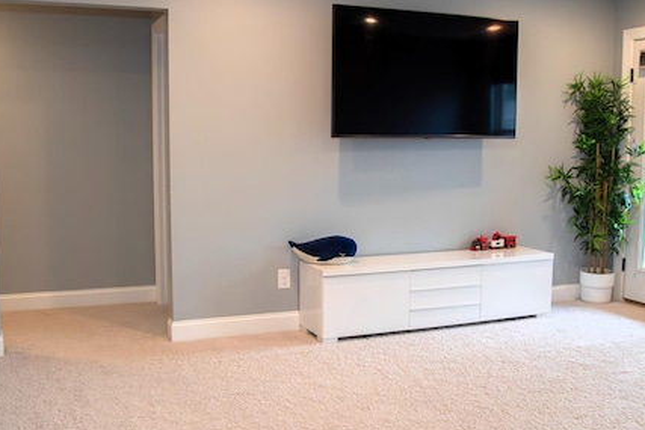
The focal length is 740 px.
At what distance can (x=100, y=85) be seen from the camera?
5465 mm

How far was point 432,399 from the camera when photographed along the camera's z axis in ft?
11.8

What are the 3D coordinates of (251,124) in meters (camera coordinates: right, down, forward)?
(-0.45, -0.57, 4.66)

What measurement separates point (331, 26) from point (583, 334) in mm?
2577

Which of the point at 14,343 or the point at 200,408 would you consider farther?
the point at 14,343

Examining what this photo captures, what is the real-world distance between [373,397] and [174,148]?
1935 millimetres

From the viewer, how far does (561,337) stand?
15.6 feet

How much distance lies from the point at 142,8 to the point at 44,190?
174 cm

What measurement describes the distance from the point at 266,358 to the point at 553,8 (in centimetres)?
341

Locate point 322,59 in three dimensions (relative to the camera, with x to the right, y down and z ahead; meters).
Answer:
(0.00, -1.01, 4.81)

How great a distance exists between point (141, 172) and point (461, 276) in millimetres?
2527

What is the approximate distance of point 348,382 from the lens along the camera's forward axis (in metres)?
3.83

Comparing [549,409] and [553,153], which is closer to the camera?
[549,409]

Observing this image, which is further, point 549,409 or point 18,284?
point 18,284

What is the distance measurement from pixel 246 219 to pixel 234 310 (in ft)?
1.93

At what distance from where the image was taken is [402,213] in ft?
16.9

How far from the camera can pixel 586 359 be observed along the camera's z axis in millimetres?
4272

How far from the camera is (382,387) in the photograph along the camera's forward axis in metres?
3.77

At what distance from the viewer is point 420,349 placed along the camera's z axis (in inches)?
175

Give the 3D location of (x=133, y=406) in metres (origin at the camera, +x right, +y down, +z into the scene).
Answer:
(-0.89, 0.91, 3.47)

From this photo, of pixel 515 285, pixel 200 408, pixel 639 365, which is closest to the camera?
pixel 200 408

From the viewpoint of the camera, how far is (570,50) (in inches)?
224

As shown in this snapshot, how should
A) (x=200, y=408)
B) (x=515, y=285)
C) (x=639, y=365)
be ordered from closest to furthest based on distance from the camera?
(x=200, y=408) < (x=639, y=365) < (x=515, y=285)
